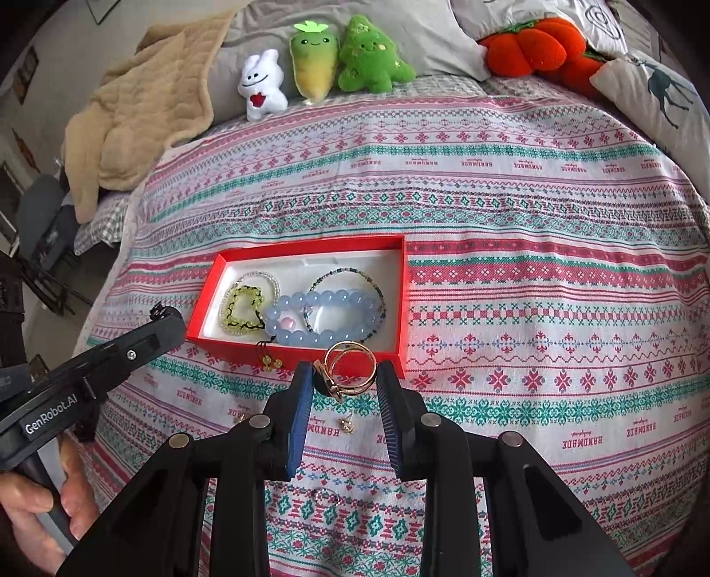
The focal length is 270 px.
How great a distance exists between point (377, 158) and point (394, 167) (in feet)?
0.087

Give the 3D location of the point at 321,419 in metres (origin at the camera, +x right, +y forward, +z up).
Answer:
(-0.020, 0.196, -0.092)

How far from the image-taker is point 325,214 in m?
0.290

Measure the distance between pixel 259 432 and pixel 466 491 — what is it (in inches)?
2.32

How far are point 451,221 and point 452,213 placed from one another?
13mm

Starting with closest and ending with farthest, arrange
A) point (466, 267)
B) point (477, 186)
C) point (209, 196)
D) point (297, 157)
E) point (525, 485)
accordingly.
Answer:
point (525, 485) < point (466, 267) < point (477, 186) < point (297, 157) < point (209, 196)

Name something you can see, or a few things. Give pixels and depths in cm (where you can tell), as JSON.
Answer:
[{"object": "thin ring", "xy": [326, 496]}, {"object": "bedspread", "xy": [532, 310], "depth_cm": 18.4}]

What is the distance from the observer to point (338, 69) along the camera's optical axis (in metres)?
0.450

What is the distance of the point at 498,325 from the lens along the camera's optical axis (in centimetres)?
19.4

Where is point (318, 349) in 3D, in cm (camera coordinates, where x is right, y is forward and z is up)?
(-1.8, 16.8, -3.0)

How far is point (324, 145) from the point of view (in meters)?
0.360

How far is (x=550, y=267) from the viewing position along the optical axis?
19.3 centimetres

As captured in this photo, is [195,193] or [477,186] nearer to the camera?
[477,186]

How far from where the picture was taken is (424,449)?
0.225 feet

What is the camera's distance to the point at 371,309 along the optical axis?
19.2 cm

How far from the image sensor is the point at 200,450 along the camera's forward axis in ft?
0.209

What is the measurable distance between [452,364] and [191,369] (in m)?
0.243

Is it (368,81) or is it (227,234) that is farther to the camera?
(368,81)
